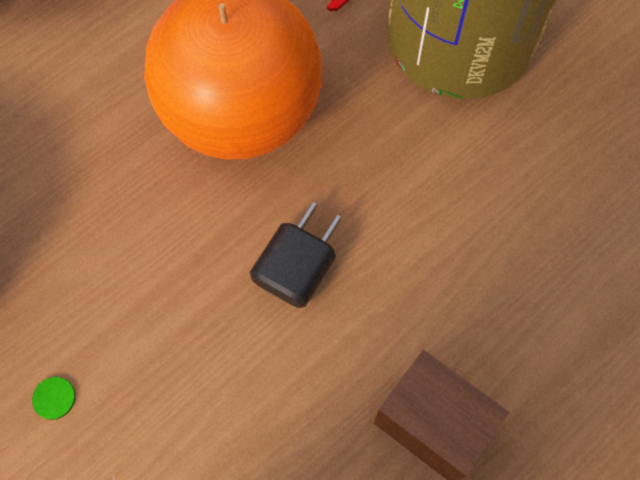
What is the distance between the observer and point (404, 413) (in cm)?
31.0

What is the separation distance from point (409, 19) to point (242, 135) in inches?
3.66

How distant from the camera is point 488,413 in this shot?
0.309 meters

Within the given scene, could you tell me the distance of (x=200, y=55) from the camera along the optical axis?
32.8 centimetres

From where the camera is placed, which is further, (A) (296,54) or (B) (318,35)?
(B) (318,35)

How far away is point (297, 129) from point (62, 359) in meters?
0.145

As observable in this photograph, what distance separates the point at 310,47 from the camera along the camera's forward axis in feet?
1.142

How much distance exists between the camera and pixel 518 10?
0.333 m

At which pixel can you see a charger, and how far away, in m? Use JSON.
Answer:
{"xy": [295, 262], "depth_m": 0.353}

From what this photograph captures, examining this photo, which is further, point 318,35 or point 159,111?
point 318,35

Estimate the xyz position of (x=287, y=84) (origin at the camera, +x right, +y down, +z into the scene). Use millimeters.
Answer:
(-14, -65, 337)

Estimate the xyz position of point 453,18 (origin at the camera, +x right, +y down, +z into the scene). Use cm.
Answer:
(5.6, -9.3, 34.0)

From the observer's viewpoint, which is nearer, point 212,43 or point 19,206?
point 212,43

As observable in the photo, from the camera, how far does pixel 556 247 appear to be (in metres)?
0.372

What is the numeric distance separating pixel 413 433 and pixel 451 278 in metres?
0.086

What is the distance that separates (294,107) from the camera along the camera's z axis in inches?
13.60

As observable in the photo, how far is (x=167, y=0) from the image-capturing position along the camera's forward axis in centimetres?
42.4

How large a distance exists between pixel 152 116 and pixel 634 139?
0.772ft
